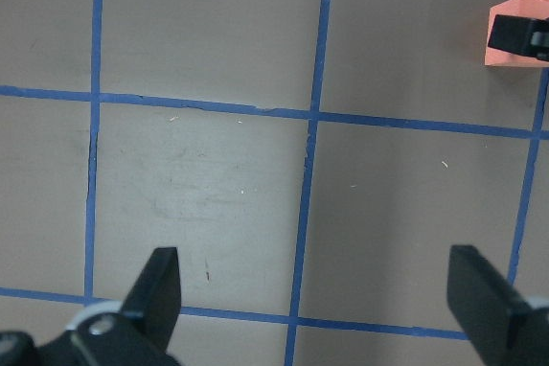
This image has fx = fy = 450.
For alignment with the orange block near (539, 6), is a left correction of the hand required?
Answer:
No
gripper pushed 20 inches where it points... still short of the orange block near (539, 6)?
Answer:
No
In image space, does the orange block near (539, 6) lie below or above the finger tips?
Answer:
Above
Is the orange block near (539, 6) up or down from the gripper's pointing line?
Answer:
Up
